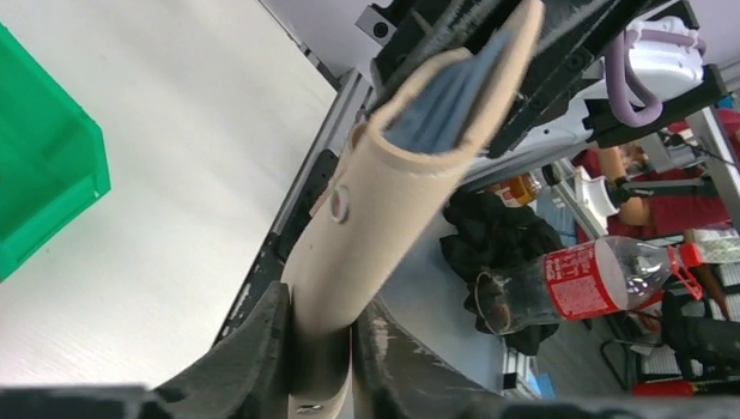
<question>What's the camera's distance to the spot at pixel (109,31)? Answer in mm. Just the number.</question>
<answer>523</answer>
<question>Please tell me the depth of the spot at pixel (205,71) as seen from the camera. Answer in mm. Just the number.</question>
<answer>609</answer>
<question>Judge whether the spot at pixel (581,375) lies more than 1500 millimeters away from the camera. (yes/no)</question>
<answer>yes</answer>
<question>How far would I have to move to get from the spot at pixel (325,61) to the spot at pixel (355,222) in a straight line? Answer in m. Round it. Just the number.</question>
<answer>0.81</answer>
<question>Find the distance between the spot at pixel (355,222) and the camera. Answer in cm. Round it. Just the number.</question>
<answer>9</answer>
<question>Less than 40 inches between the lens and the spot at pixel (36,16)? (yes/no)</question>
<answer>yes</answer>
